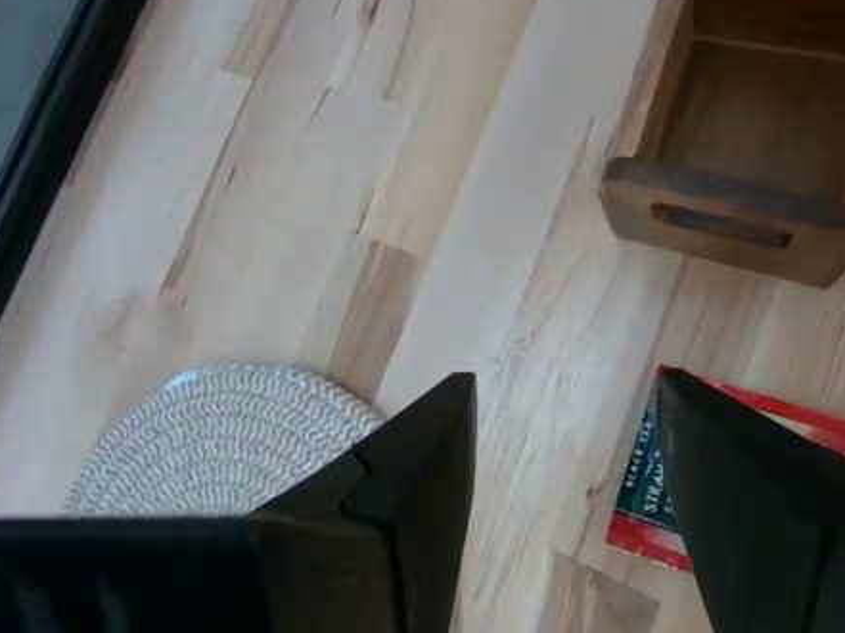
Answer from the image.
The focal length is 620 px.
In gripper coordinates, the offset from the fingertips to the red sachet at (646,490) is 1.4 in to the right, 3.3 in down and 3.3 in forward.
